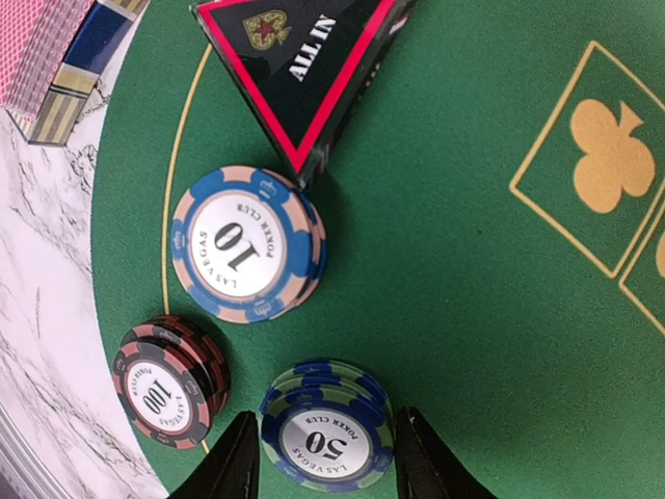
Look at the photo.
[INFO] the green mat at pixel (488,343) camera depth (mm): 89
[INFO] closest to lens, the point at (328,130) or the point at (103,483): point at (328,130)
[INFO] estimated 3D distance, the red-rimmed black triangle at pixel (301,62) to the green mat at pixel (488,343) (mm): 89
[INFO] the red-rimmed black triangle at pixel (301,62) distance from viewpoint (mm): 81
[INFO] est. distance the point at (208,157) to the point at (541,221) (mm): 95
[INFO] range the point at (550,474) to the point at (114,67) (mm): 214
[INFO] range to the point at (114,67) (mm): 107
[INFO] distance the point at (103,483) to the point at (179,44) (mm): 216
